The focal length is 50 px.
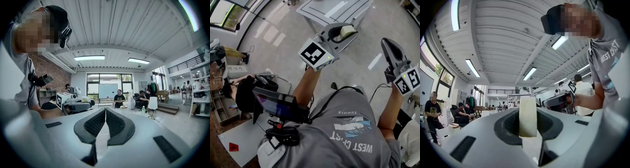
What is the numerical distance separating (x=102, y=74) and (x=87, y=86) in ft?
4.559

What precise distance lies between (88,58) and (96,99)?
2.652 m

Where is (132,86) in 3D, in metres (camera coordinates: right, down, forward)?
(2.125, 0.188, 3.613)

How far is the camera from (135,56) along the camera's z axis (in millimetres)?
2036

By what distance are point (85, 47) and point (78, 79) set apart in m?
2.338

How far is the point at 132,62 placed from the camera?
2.644m

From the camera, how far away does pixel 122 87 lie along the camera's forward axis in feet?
11.695

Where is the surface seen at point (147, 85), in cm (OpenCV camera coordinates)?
(321.3, 13.1, 305.2)

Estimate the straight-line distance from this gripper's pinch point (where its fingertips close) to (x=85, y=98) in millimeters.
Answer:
114

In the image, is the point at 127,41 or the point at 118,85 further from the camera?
the point at 118,85

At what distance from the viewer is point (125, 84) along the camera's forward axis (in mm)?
3633

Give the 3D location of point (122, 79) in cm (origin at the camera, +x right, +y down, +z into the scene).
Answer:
(134.6, -36.8, 366.8)

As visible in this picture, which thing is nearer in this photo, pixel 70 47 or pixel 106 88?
pixel 70 47

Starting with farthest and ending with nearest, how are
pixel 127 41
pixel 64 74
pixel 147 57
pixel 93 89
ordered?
pixel 93 89 → pixel 64 74 → pixel 147 57 → pixel 127 41

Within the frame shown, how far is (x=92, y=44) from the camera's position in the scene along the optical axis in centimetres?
144.7

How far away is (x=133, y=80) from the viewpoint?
355.4 centimetres

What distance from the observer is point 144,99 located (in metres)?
1.941

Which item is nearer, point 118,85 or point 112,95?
point 112,95

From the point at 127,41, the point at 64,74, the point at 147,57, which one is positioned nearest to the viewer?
the point at 127,41

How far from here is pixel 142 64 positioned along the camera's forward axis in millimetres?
2651

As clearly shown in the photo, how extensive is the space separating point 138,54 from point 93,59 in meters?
2.152

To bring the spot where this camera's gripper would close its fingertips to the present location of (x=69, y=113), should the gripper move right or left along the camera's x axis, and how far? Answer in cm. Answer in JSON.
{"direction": "left", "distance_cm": 13.7}

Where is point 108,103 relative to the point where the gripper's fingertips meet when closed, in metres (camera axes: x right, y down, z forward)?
(0.214, 1.238, 3.003)

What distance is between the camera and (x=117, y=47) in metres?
1.488

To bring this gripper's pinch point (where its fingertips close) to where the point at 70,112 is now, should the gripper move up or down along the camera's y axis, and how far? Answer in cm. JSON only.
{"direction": "down", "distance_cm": 6.2}

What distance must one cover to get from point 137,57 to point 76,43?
2.721 m

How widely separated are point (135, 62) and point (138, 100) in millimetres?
2164
